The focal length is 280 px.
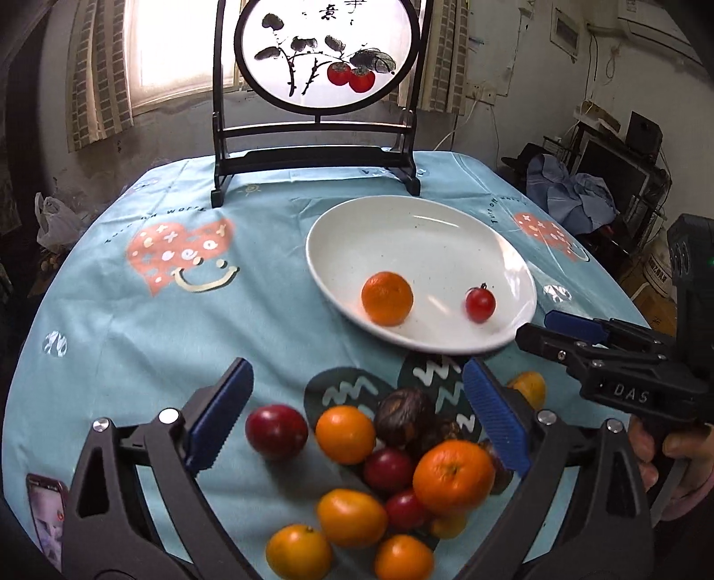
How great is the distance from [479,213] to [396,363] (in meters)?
0.325

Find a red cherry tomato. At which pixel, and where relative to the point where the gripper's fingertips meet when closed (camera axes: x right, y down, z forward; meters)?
(481, 303), offset (0.119, -0.015, 0.114)

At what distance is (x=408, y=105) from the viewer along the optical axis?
16.67 inches

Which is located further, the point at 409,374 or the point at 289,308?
the point at 289,308

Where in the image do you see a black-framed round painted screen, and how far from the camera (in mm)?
(317,89), 370 mm

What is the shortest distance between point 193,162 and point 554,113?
168.8cm

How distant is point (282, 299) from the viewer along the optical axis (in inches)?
10.06

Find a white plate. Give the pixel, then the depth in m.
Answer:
(357, 232), 0.333 m

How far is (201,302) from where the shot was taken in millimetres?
237

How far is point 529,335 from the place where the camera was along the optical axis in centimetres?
14.9

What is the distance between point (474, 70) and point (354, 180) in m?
1.001

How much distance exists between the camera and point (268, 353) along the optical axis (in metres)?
0.210

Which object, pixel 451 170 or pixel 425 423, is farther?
pixel 451 170

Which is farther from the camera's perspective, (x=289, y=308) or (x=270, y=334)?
(x=289, y=308)

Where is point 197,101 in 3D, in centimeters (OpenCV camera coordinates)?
(-60.8, -68.9, 73.8)

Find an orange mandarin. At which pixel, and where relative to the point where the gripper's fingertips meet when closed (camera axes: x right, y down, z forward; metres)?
[387,298], offset (0.025, -0.022, 0.091)

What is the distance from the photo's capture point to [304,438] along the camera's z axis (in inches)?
5.96

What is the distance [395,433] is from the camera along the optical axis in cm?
14.7

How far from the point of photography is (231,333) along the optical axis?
21.8 cm

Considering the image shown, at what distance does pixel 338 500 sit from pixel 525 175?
1.277 m

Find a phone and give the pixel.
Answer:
(45, 513)

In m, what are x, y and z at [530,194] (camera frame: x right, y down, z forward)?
(0.734, -0.373, 0.948)

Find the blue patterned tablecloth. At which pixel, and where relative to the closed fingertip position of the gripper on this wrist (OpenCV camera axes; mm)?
[134, 335], offset (-211, 15, 63)
